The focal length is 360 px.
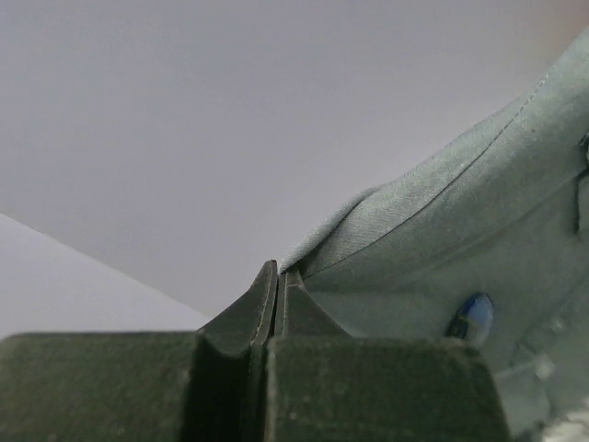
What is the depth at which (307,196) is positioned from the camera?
0.662 metres

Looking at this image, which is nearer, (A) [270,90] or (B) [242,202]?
(A) [270,90]

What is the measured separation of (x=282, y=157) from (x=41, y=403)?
1.928 feet

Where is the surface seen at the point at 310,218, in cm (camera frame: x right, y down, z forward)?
(2.6, -1.3, 69.1)

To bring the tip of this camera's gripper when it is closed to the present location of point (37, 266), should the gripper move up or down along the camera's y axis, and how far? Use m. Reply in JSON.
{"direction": "down", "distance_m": 0.038}

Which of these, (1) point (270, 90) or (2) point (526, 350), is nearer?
(2) point (526, 350)

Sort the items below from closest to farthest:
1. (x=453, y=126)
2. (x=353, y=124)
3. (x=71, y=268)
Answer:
(x=71, y=268)
(x=353, y=124)
(x=453, y=126)

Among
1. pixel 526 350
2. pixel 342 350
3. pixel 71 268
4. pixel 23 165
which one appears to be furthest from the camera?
pixel 71 268

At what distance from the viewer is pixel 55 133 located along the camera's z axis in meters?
0.474

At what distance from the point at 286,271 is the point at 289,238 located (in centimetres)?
57.2

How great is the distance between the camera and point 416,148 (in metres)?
0.679

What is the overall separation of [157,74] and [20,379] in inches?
20.41

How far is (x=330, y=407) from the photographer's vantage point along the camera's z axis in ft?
0.099

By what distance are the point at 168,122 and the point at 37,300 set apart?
0.294 m

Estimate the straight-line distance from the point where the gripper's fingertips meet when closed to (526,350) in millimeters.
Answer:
214

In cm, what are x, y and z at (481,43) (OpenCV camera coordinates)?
(31.2, -30.7, 60.2)

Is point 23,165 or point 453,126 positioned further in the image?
point 453,126

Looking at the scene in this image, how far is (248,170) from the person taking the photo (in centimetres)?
59.7

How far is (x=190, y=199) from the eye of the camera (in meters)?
0.590

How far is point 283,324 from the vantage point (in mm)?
84

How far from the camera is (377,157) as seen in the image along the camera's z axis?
663 mm

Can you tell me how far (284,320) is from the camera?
0.283 ft

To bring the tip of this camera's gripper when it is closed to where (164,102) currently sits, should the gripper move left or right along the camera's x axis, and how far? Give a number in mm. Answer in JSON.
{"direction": "left", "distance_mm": 178}

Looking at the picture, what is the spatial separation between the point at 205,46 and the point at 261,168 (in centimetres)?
20.2

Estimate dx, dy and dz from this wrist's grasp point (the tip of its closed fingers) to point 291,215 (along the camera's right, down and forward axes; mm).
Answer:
(-4, -36, 525)

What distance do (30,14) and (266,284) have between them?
0.480 meters

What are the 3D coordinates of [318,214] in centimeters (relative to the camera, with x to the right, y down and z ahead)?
(4.2, -2.2, 69.1)
